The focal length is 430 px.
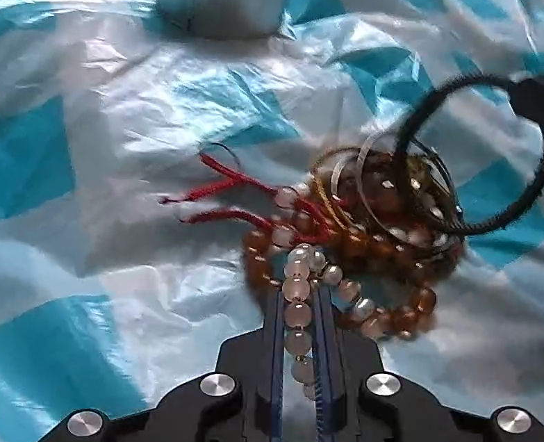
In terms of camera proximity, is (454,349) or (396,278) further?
(396,278)

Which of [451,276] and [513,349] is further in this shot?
[451,276]

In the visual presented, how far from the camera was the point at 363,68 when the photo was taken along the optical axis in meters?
0.27

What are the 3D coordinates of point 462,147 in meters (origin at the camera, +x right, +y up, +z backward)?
(0.116, 0.044, -0.239)

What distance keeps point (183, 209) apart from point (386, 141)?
123mm

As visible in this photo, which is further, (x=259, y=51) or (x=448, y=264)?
(x=259, y=51)

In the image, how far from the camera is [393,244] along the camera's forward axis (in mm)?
185

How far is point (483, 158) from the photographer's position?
0.24 metres

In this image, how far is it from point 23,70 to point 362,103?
195 mm

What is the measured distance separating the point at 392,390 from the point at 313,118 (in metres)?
0.18

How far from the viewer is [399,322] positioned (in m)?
0.17

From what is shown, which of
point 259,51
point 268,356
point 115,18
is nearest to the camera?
point 268,356

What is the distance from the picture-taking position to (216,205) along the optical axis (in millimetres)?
186

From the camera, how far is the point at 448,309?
17.6 centimetres

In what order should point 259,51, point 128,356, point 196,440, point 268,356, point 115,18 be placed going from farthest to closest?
point 259,51 > point 115,18 > point 128,356 > point 268,356 > point 196,440

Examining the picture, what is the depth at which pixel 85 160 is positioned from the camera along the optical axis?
179mm

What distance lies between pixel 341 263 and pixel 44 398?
0.13 meters

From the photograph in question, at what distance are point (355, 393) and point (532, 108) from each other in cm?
14.4

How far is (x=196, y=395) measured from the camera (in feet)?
0.25

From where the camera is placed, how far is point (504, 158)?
0.775ft

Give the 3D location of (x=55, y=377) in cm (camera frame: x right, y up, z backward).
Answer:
(-7.3, -5.3, -12.4)

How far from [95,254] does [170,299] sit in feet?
0.12

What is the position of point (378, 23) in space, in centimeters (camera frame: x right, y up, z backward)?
(8.2, 15.3, -30.1)
